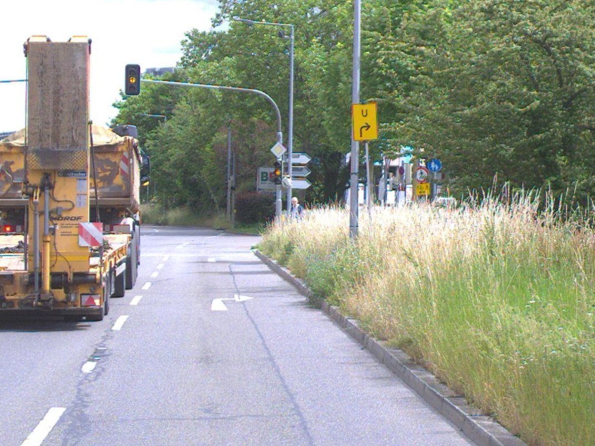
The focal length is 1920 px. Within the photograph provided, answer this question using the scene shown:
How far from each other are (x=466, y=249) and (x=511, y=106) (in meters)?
14.3

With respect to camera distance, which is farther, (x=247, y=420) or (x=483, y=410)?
(x=247, y=420)

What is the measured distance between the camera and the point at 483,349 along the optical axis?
13440 mm

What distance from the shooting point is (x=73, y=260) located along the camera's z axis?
22614 mm

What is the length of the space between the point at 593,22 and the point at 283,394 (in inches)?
683

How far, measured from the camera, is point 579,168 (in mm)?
32679

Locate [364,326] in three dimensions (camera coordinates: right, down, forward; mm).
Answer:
(775, 1196, 22430)

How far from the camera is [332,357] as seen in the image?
1942 centimetres

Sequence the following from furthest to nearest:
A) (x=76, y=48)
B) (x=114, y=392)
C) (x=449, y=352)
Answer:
(x=76, y=48) → (x=114, y=392) → (x=449, y=352)

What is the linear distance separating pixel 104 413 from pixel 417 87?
21678mm

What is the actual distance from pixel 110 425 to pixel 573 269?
4.94 meters

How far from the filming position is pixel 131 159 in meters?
33.7

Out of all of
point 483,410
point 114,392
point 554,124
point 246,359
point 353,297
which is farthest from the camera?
point 554,124

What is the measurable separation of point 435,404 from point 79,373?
4.12m

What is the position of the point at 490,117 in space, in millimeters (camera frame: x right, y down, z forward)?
(3237, -1751, 32212)

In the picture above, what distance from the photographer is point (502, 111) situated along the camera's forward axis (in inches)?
1251

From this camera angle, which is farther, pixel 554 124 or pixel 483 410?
pixel 554 124

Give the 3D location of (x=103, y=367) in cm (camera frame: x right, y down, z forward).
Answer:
(-182, 135, 1808)

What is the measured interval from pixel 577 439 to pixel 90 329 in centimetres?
1423

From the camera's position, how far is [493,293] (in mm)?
15856

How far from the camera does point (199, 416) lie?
13.8 metres

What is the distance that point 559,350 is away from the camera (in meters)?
11.9
